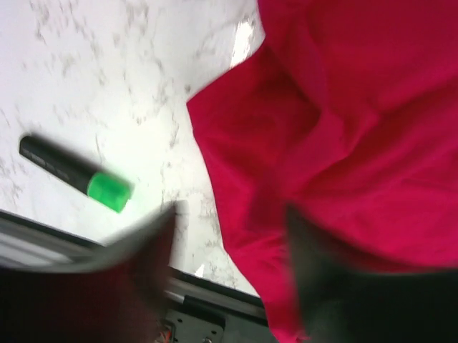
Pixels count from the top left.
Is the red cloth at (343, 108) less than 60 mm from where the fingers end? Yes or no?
no

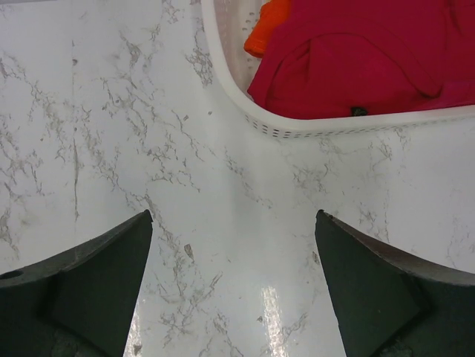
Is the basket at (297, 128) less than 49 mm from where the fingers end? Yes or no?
no

